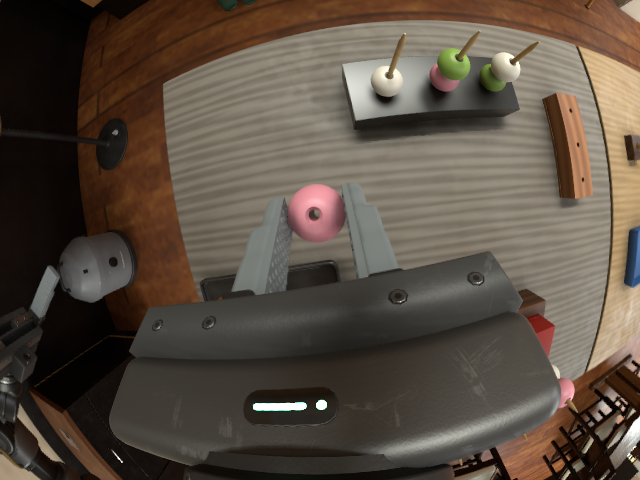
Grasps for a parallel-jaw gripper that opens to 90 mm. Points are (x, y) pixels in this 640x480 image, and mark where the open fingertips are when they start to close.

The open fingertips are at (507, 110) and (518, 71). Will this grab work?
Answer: No

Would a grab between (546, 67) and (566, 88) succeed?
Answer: No

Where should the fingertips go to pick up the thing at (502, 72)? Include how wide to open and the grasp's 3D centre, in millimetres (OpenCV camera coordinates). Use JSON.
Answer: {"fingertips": [[506, 47], [531, 69]], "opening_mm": 32, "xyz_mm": [186, -169, 149]}

